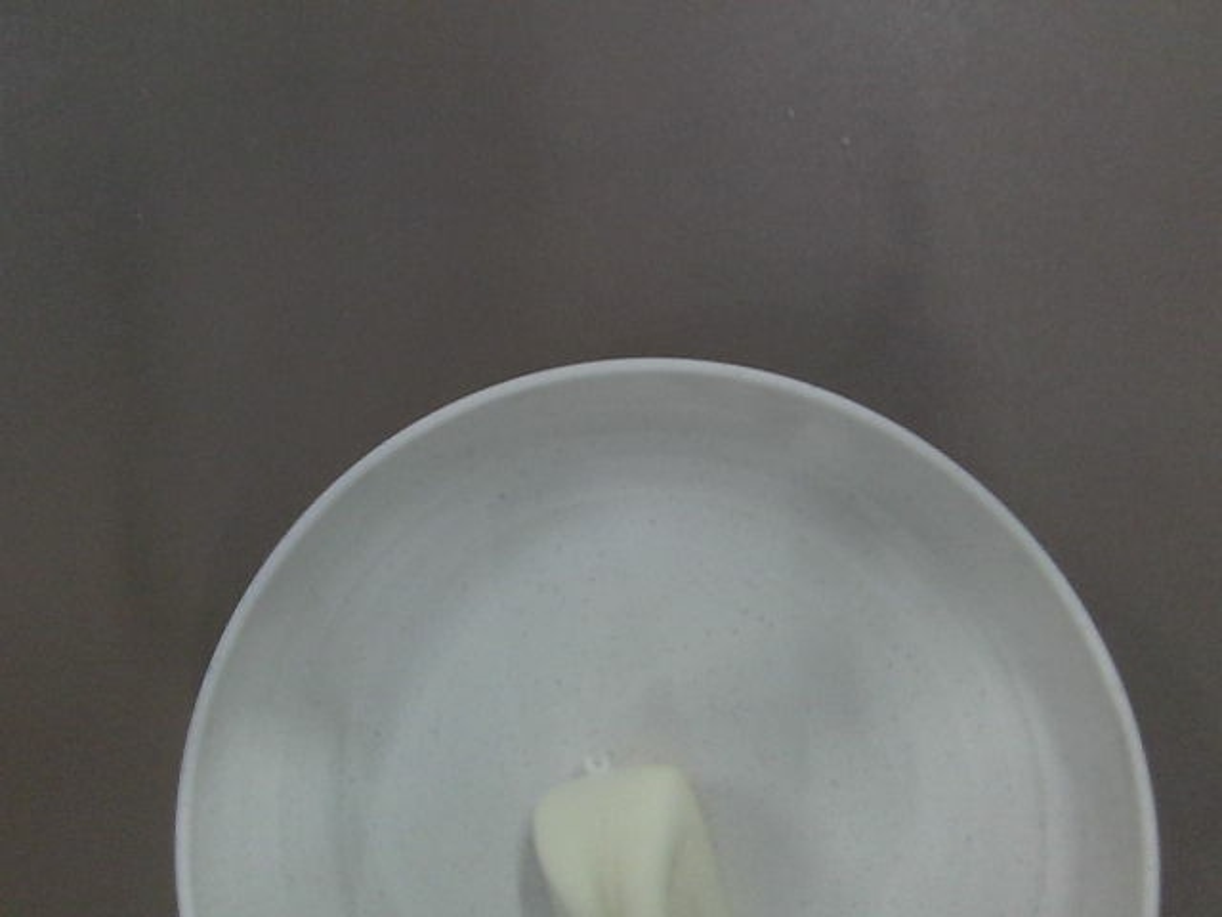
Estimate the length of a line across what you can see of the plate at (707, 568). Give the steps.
Real size ~ 17.7 cm
Edge pixels: (222, 638), (1098, 638)
Apparent size = 1098 - 222 = 876 px
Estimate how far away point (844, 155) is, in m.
0.208
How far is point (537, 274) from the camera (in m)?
0.213
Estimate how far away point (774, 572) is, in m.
0.200
